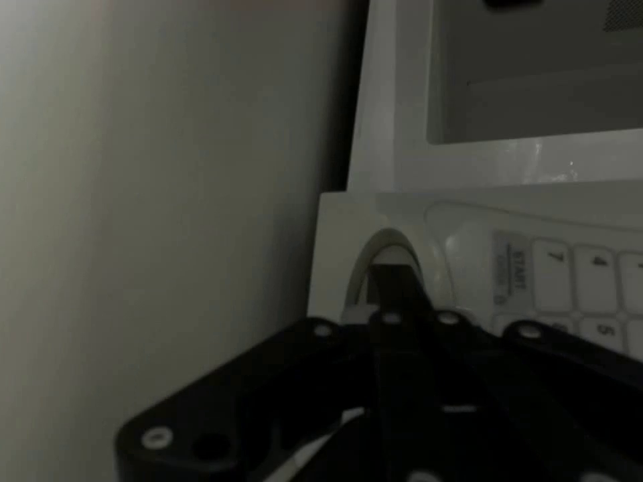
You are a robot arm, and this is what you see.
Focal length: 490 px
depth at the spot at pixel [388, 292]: 14.4 cm.
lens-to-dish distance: Not in view.
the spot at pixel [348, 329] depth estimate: 12.9 cm.
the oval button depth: 17.8 cm.
